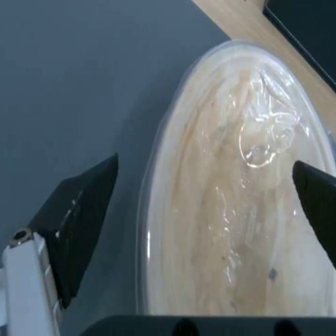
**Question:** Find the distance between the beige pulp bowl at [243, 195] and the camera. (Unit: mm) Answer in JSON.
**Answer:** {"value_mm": 187}

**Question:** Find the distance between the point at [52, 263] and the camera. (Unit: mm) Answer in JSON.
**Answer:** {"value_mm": 79}

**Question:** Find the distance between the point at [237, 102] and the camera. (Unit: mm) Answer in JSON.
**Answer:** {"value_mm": 184}

